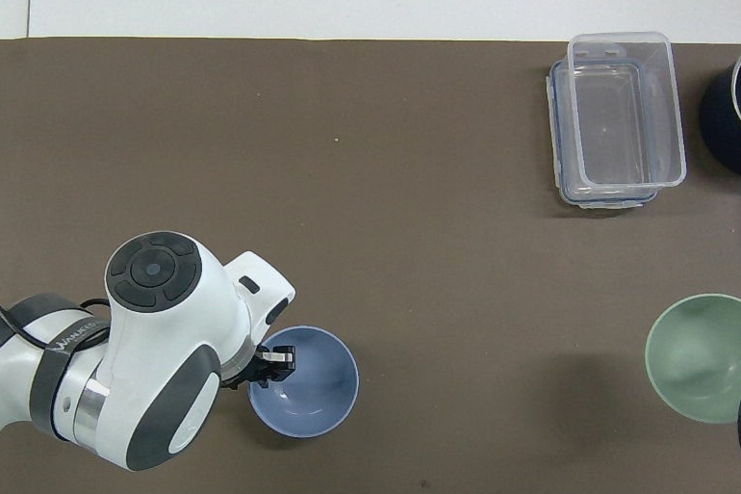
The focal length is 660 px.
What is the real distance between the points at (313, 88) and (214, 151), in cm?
16.0
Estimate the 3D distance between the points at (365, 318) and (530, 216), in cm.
26.1
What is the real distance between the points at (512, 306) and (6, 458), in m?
0.680
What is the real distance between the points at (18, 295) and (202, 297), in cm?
48.6
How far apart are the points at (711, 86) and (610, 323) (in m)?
0.353
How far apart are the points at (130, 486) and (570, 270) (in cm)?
63.6
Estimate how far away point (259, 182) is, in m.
0.882
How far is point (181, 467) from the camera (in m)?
0.839
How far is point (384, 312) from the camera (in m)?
0.859
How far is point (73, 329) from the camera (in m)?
0.499
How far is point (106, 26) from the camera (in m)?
0.905
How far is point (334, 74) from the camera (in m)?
0.895
